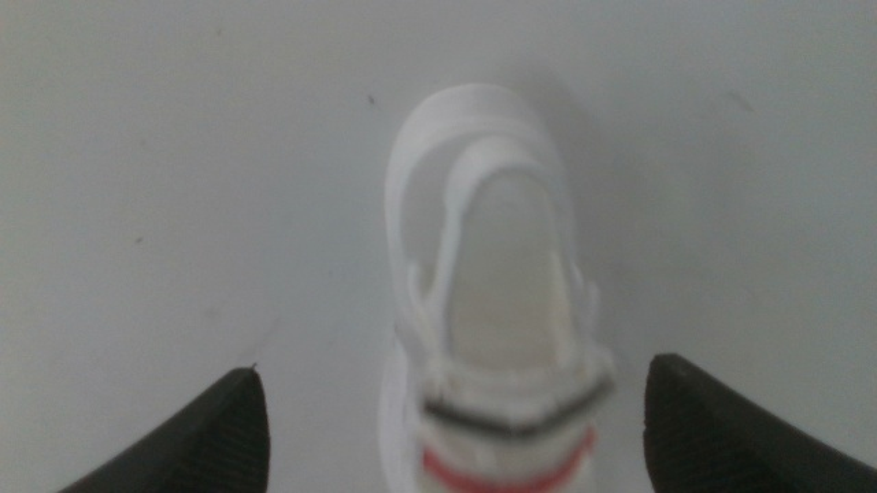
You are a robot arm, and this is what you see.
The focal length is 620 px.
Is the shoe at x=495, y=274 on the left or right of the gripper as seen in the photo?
right
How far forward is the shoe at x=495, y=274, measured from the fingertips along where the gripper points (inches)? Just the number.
2.2
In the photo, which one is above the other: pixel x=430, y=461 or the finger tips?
the finger tips
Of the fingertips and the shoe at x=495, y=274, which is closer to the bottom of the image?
the fingertips
